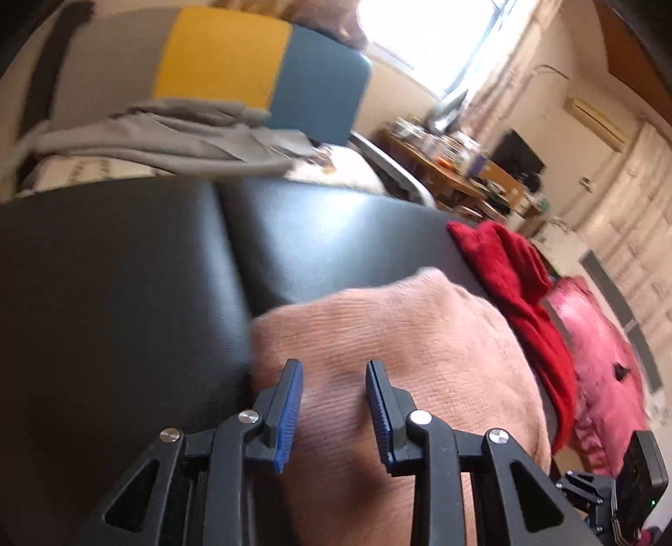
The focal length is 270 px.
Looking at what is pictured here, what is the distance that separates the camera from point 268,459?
0.060 metres

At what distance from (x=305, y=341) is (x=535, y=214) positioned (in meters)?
3.091

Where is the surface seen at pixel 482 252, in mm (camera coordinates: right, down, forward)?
(299, -46, 477)

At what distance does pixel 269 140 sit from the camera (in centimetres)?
65.8

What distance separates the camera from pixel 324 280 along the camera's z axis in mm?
268

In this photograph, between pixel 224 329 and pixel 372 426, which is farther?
pixel 224 329

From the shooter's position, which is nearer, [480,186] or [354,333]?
[354,333]

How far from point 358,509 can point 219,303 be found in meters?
0.176

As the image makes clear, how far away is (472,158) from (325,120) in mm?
1027

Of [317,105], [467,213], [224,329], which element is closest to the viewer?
[224,329]

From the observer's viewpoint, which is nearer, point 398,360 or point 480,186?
point 398,360

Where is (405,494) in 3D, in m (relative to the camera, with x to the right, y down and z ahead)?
(0.030, 0.092, 0.079)

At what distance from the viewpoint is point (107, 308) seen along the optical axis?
0.146m

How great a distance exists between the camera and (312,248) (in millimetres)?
299

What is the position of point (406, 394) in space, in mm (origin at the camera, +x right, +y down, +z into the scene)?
(28, 47, 93)

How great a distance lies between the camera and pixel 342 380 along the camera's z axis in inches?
4.59

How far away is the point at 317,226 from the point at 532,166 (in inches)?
108.35

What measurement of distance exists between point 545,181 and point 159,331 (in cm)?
323.4

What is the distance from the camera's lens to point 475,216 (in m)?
1.382

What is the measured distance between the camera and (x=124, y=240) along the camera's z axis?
0.640ft

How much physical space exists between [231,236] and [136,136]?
48.4 cm

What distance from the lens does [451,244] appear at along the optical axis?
0.510 metres

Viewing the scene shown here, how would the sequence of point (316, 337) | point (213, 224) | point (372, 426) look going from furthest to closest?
point (213, 224)
point (316, 337)
point (372, 426)
